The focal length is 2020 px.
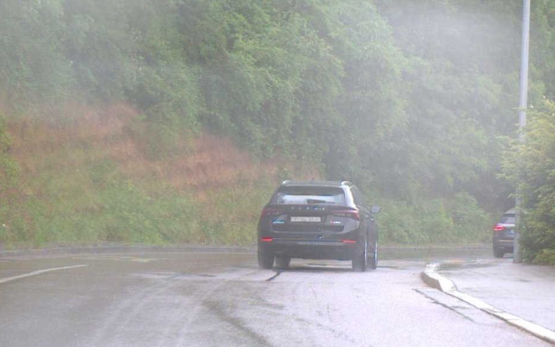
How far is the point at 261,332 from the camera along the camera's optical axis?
52.8 feet

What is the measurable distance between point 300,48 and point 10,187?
23830 millimetres

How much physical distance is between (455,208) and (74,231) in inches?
1388

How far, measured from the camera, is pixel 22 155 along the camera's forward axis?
4326cm

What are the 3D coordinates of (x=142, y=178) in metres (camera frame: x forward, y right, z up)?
(50.55, -3.38, -0.12)

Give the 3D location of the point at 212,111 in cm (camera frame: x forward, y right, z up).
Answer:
(5897, -188, 179)

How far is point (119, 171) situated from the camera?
4979cm

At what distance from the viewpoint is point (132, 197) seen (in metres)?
49.4

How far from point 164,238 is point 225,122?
1446cm

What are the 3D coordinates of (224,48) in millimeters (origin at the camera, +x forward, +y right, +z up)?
(59698, -1559, 3679)

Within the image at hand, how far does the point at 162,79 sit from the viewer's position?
181 feet

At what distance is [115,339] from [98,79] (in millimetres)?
37798

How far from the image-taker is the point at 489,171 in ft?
262

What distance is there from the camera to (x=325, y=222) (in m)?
31.5

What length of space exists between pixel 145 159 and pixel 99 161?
4902 millimetres

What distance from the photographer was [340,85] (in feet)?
219

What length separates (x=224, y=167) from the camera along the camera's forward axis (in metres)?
58.6
